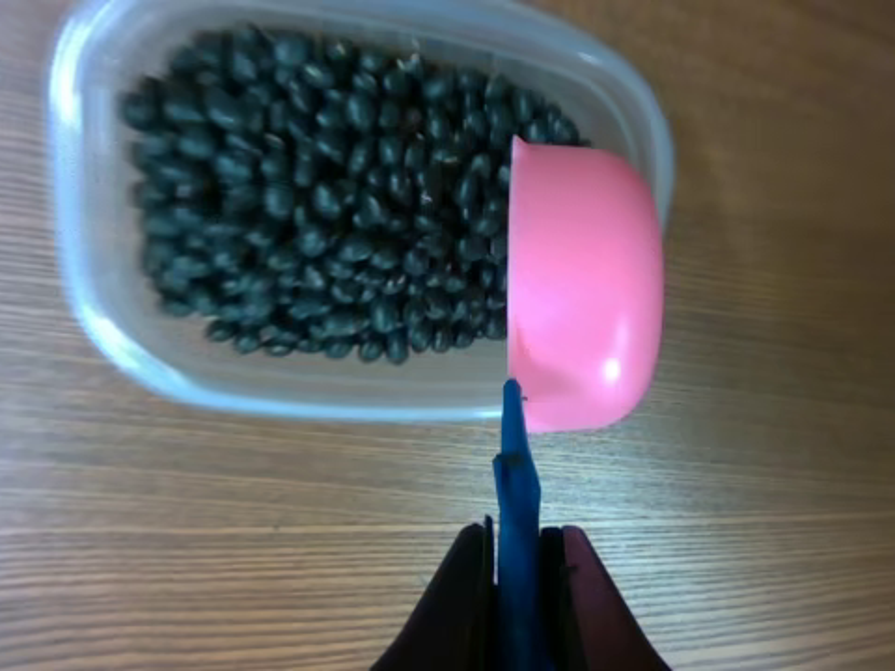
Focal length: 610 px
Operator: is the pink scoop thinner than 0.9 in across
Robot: No.
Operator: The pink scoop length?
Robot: 2.9 in.
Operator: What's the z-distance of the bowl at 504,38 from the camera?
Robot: 6.2 in.
